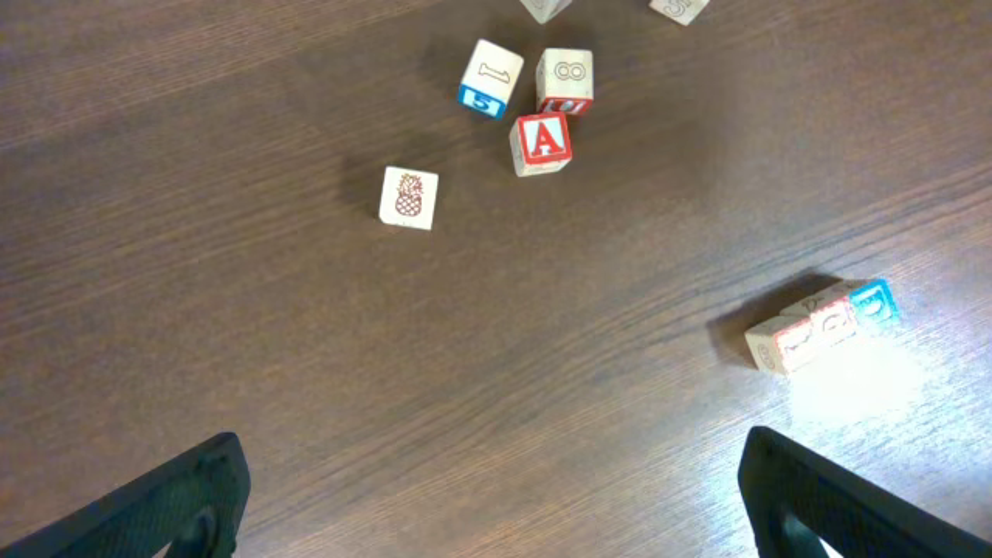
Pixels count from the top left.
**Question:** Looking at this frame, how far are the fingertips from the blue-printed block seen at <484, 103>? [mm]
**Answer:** Approx. 260 mm

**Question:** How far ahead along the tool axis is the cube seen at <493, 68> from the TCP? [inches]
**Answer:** Approx. 10 in

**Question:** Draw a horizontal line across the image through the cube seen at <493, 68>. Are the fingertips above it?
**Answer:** No

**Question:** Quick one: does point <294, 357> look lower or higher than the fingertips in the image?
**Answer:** Higher

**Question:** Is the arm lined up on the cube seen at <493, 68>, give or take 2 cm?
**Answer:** No

